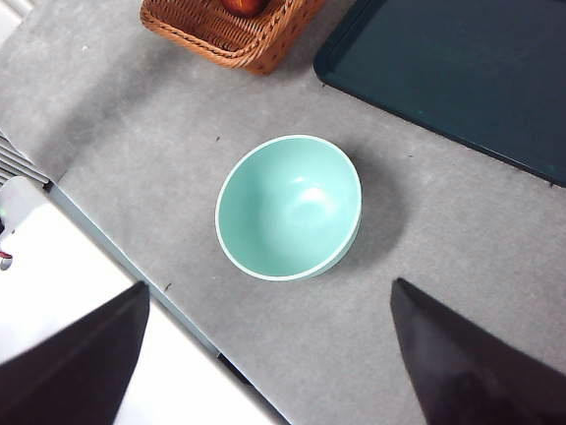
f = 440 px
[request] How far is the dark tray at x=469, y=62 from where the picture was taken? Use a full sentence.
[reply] The distance between the lens and the dark tray at x=469, y=62 is 38 cm.
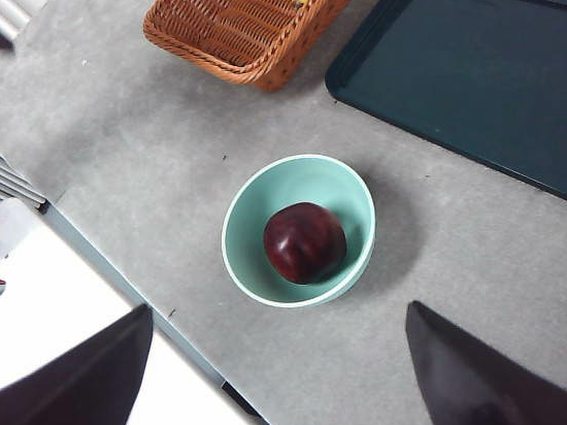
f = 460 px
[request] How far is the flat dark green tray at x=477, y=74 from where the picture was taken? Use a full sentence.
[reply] The distance between the lens and the flat dark green tray at x=477, y=74 is 39 cm.
